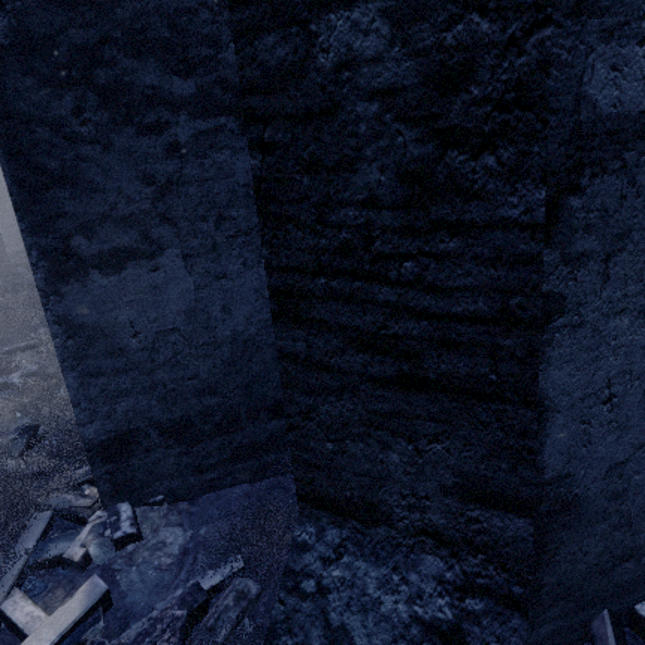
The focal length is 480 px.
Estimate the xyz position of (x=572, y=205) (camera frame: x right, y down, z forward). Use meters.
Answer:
(1.15, -0.55, 2.18)

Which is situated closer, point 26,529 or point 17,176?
point 17,176

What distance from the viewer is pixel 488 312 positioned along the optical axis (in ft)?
3.16

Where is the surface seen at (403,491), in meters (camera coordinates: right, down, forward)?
(0.20, 0.41, 1.22)

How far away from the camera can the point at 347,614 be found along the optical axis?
50.1 inches

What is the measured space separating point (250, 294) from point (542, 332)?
104 inches

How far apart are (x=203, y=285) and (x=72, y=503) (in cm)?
253

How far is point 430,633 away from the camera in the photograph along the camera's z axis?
119cm

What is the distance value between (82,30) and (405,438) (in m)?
3.79

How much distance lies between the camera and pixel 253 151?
1055 millimetres

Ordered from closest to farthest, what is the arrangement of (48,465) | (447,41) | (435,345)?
(447,41) < (435,345) < (48,465)

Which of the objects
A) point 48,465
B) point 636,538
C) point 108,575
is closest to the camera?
point 636,538

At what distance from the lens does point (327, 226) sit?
1.04m

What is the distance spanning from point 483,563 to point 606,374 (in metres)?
1.84

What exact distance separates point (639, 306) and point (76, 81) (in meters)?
4.00

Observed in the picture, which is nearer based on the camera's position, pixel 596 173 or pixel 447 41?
pixel 447 41

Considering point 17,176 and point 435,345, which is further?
point 17,176

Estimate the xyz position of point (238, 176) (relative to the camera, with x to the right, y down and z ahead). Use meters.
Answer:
(-0.72, -1.25, 3.97)

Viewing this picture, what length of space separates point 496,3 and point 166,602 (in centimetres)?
429

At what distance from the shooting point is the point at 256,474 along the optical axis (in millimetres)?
5029

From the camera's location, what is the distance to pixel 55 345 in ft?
13.3

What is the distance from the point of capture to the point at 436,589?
4.02 ft

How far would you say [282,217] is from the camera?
42.7 inches
